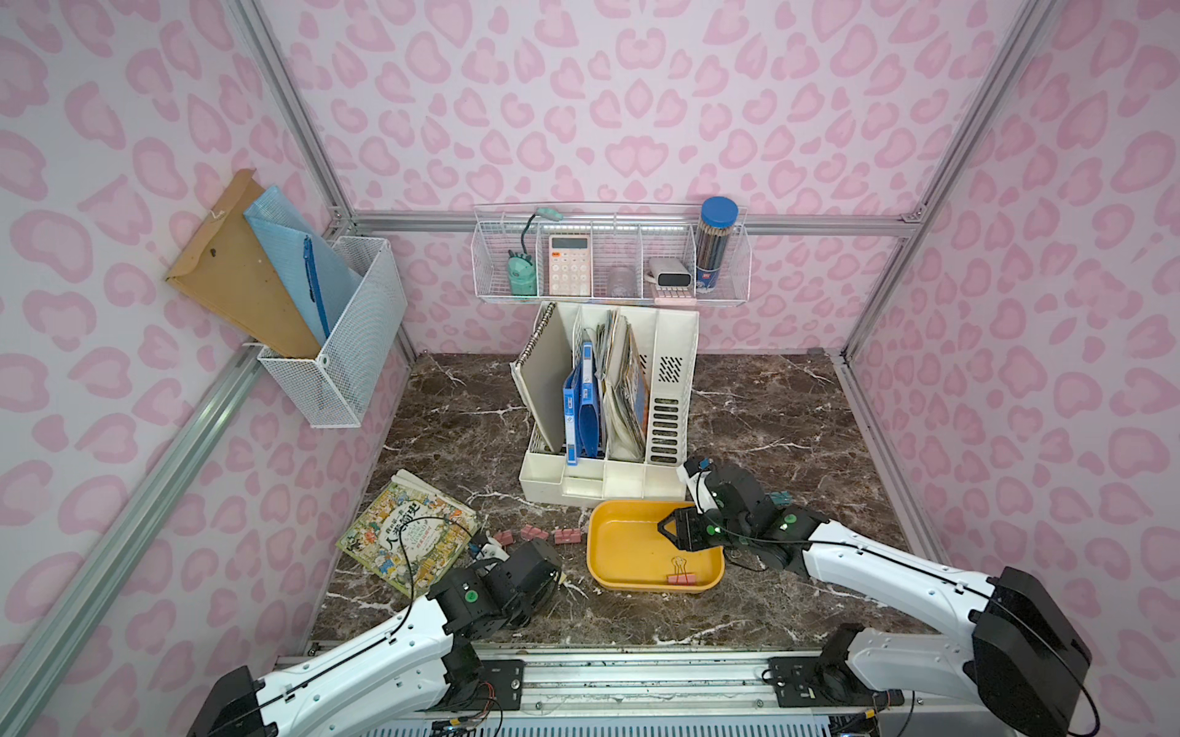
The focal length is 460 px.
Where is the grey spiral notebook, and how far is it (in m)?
(540, 366), 0.830 m
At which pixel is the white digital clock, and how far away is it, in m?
(668, 275), 0.886 m
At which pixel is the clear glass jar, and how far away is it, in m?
(621, 281), 0.972 m
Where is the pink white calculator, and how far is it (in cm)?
(569, 263), 96.8 cm
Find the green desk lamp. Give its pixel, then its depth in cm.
(522, 271), 92.4 cm
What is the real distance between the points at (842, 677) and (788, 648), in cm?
15.1
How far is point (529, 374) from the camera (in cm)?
84.1
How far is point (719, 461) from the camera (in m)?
1.024
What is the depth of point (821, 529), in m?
0.581
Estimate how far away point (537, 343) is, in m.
0.872
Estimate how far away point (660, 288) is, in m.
0.928
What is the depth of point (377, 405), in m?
1.133
